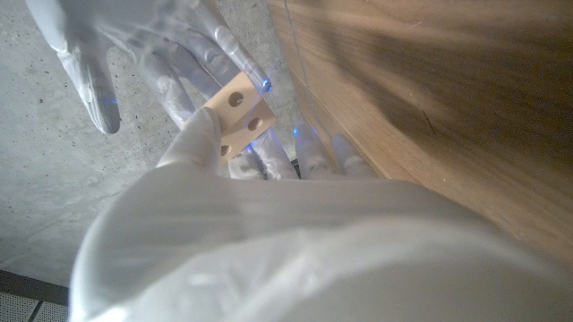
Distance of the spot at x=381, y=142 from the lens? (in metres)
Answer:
0.253 m
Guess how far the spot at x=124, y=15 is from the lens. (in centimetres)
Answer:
17.3 cm
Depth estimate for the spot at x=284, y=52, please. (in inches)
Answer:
24.4 in
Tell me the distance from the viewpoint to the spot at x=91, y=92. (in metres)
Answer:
0.170 m
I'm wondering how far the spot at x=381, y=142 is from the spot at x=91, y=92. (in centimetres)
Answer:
30.2 cm
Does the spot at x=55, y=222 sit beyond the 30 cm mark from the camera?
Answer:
yes
